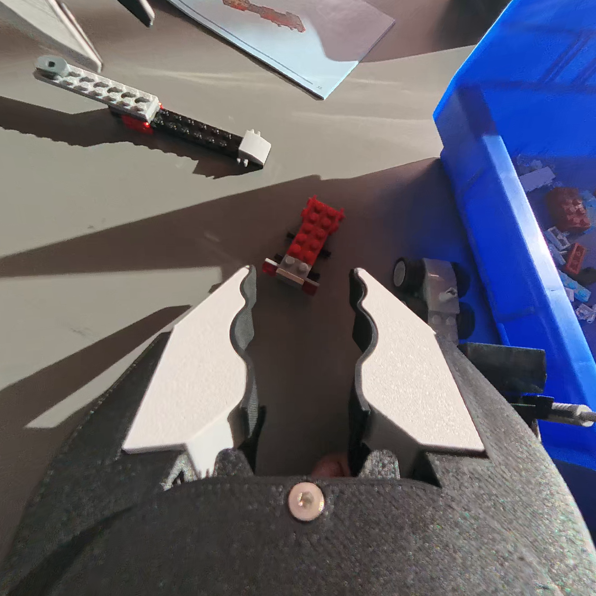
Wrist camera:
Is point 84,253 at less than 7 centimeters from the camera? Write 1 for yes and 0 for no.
0
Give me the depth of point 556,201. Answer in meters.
About 0.201 meters
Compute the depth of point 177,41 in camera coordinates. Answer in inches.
About 8.6 inches
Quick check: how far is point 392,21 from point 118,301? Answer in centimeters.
About 31.6 centimeters
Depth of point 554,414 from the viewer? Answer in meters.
About 0.104 meters
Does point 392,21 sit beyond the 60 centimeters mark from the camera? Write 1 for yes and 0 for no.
0
